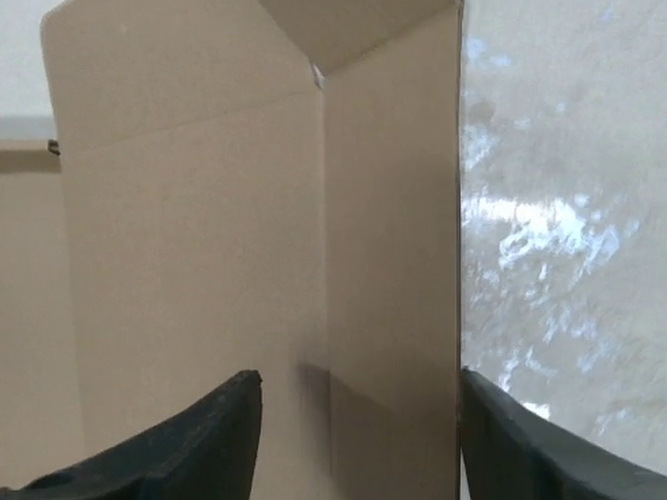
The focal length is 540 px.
1. State the distance between the gripper fingertips and the cardboard located at (260,128). I need it in centimeters. Tell me briefly.
I estimate 8.9 cm.
